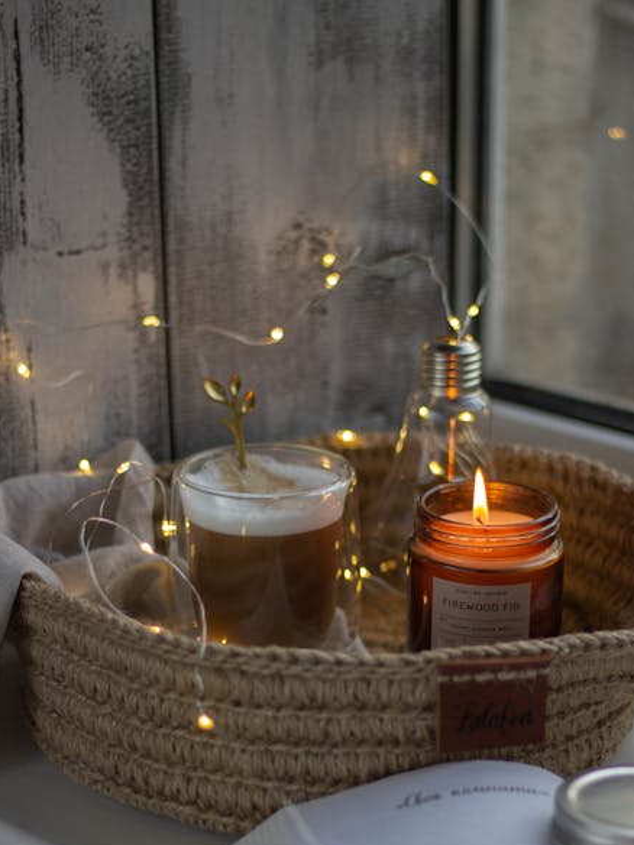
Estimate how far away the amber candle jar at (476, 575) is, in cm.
75.2
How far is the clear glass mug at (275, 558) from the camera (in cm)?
78.2
